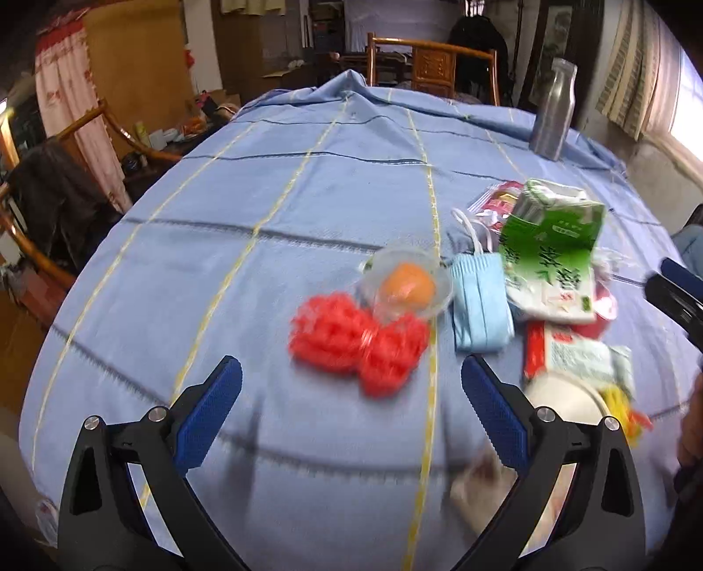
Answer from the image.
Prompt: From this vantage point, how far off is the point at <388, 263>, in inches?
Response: The camera is 6.7 inches from the point at <388, 263>.

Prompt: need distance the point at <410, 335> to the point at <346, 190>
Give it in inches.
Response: 7.5 inches

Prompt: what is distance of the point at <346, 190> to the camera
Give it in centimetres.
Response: Roughly 27.1 centimetres.

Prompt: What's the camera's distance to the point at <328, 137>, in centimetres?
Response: I'd say 37.7 centimetres.

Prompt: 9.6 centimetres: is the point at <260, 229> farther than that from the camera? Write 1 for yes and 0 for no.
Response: 1

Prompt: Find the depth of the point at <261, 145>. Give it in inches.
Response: Depth: 14.4 inches.

